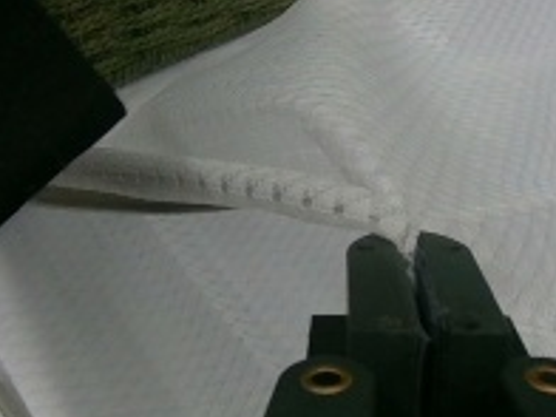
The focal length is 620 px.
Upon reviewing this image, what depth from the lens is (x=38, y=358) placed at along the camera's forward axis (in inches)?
8.77

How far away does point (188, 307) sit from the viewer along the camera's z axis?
0.232m

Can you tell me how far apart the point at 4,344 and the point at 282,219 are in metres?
0.111

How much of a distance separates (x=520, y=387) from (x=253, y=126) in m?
0.227

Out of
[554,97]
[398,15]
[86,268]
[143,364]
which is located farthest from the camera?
[398,15]

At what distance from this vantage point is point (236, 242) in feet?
0.818

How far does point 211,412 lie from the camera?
0.207 m

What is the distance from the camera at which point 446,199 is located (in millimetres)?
258

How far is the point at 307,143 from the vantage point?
274 millimetres

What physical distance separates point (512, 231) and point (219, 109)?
141 mm

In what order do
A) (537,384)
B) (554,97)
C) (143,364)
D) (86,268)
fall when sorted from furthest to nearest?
(554,97)
(86,268)
(143,364)
(537,384)

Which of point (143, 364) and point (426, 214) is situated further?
point (426, 214)

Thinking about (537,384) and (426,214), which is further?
(426,214)

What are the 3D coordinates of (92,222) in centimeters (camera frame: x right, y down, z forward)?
(-7.3, 0.6, 25.8)

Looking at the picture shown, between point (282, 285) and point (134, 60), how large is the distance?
0.138 metres

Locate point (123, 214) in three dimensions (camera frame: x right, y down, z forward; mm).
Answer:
(-62, 3, 260)

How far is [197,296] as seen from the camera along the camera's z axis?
23.5cm

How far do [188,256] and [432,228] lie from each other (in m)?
0.099

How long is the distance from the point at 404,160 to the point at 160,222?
108 millimetres

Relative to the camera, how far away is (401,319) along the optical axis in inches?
3.18

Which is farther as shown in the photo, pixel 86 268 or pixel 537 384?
pixel 86 268

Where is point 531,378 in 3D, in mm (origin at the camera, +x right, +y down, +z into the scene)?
(30, 20, 68)

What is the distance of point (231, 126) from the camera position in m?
0.284
